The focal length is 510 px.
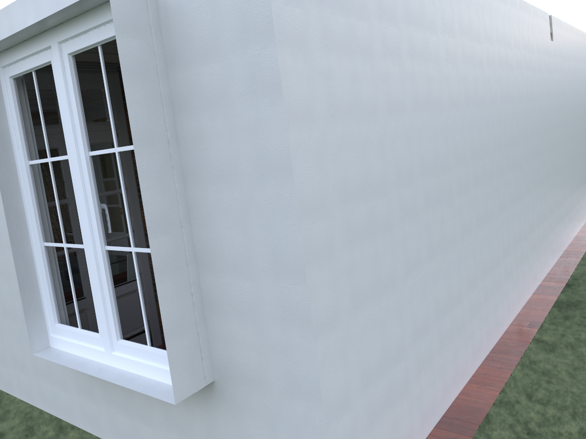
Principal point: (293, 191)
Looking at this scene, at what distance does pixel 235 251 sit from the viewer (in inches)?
95.1

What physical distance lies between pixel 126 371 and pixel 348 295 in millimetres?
1430

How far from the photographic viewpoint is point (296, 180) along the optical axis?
2142 mm

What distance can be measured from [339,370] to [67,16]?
2247mm

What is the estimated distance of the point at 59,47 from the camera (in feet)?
9.25

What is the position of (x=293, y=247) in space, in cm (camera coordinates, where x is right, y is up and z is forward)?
(0, -24, 219)

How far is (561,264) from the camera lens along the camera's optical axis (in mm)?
5979

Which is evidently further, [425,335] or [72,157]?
[425,335]

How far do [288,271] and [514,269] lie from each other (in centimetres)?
324

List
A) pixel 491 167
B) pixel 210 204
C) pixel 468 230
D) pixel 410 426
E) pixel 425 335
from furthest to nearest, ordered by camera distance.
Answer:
pixel 491 167 > pixel 468 230 > pixel 425 335 > pixel 410 426 > pixel 210 204

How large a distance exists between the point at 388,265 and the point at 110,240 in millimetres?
2951

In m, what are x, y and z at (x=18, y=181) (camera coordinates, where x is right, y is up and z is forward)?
(-1.82, 0.06, 3.37)

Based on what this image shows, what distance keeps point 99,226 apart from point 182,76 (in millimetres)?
1063

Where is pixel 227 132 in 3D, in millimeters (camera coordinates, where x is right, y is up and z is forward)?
(-300, 267, 2319)

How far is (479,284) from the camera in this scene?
3918mm

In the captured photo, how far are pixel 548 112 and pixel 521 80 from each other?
1.21 m

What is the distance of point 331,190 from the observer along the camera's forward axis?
2347 millimetres

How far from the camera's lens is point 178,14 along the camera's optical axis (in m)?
2.39

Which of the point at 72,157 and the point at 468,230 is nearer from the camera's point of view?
the point at 72,157

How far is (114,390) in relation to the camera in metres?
3.33

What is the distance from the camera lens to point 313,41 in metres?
2.28

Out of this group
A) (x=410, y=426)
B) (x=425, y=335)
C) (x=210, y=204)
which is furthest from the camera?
(x=425, y=335)

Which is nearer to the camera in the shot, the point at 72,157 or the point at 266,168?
the point at 266,168
